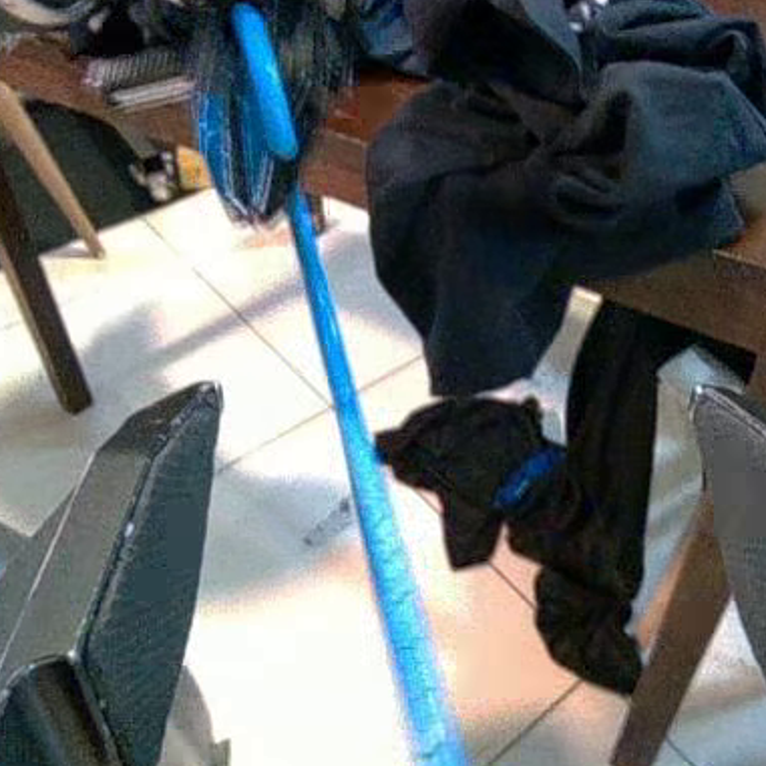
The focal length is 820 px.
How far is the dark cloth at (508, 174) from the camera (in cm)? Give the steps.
True span ≈ 21.3 cm
Opposite edges: (370, 154), (736, 207)
Apparent span = √((736 − 370)² + (207 − 154)²) = 370 px
Distance = focal length × true span ÷ apparent span = 820 × 21.3 ÷ 370 = 47.2 cm
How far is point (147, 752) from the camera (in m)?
0.081
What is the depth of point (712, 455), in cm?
10.4
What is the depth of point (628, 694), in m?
1.008
